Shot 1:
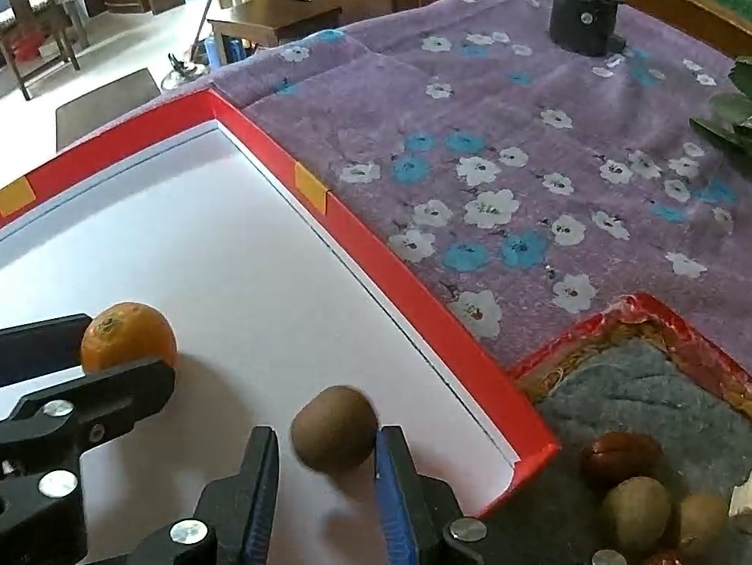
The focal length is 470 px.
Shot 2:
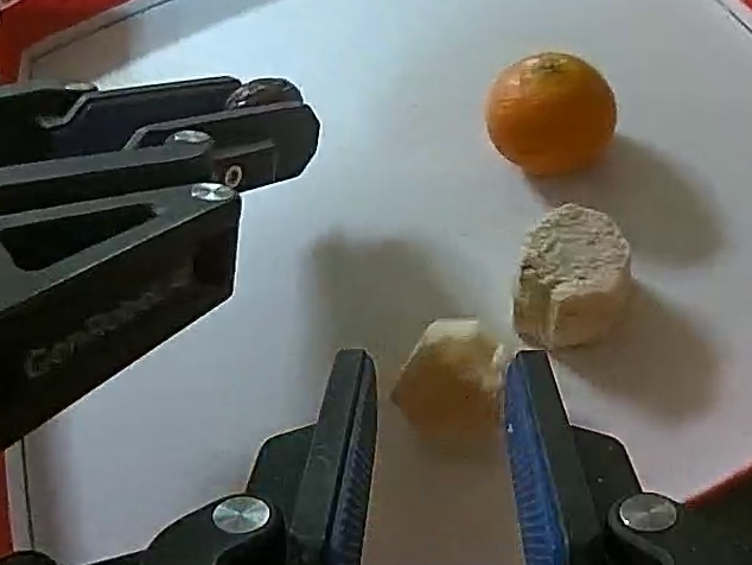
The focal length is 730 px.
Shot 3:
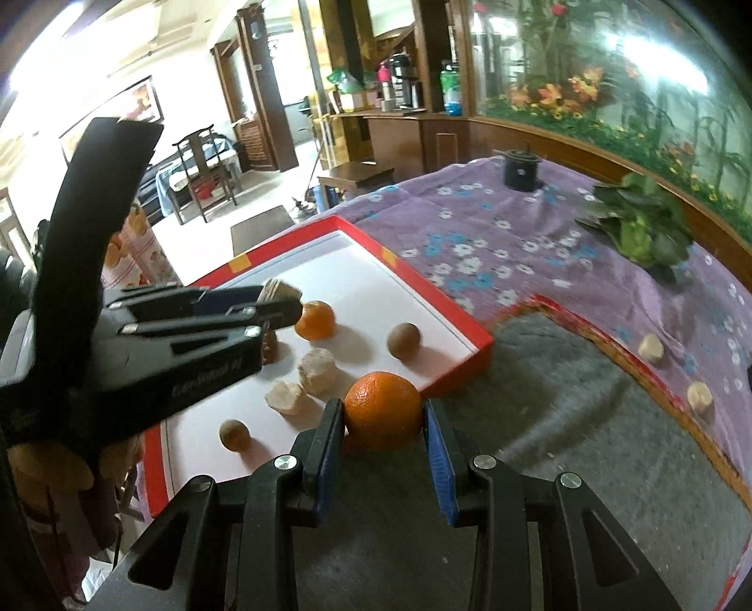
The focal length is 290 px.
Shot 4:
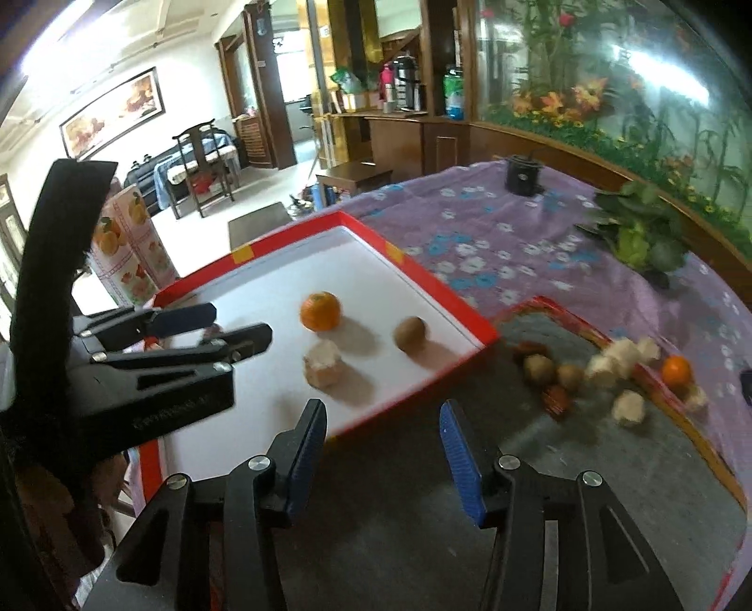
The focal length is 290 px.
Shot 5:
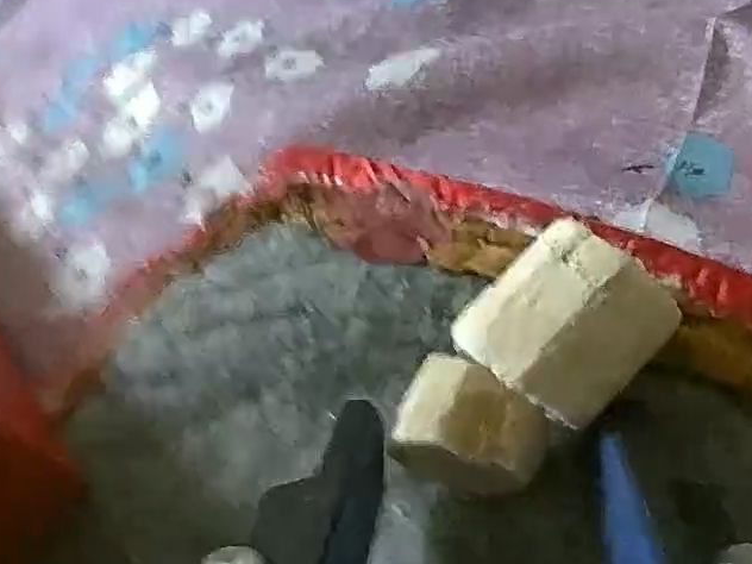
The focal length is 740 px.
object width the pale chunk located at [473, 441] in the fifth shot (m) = 0.024
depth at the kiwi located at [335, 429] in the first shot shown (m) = 0.121
